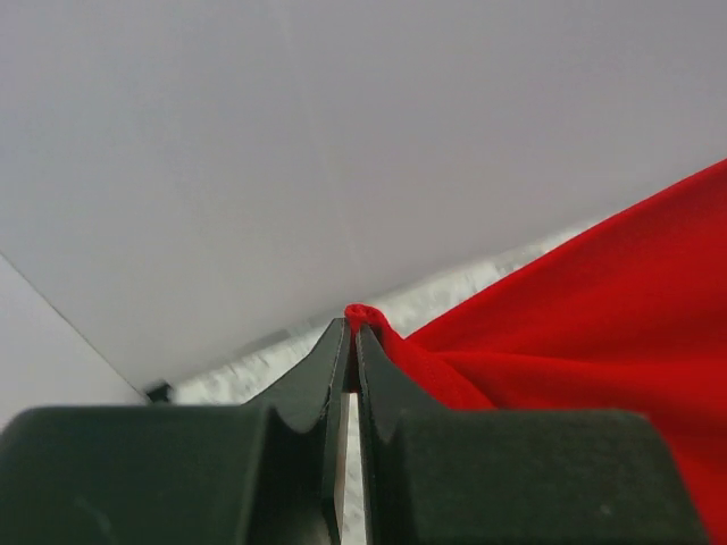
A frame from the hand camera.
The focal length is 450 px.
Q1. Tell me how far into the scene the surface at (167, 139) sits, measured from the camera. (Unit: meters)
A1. 0.483

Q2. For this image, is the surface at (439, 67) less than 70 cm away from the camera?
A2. Yes

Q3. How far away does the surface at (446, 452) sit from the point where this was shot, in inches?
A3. 1.2

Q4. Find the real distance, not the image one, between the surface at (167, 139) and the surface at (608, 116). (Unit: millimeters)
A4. 581

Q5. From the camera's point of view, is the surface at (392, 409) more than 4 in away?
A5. No

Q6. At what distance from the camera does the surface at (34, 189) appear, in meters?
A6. 0.469

